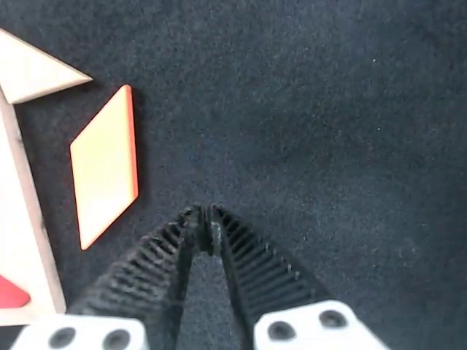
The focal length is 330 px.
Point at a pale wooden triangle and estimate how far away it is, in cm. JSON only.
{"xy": [33, 69], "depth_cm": 13.5}
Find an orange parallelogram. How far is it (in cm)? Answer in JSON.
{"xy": [106, 164], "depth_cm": 14.3}
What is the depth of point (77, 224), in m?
0.159
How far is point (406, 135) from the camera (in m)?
0.145
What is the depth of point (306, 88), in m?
0.141
